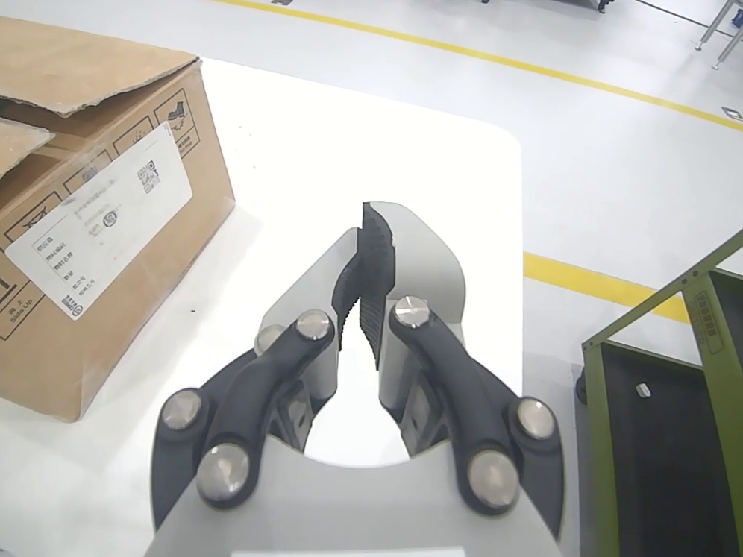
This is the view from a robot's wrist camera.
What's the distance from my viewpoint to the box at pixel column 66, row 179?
Close to 0.192 metres.
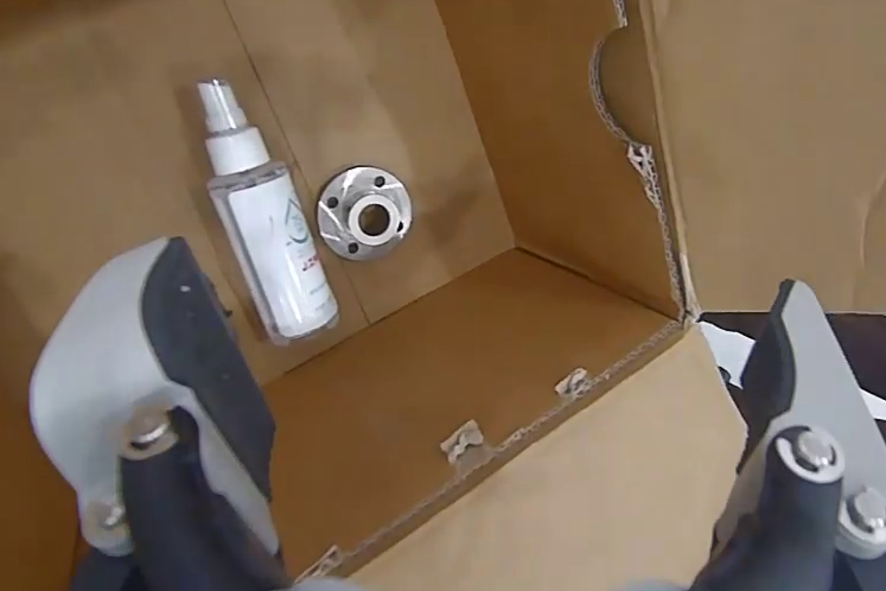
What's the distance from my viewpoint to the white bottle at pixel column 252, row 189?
Close to 0.243 metres.
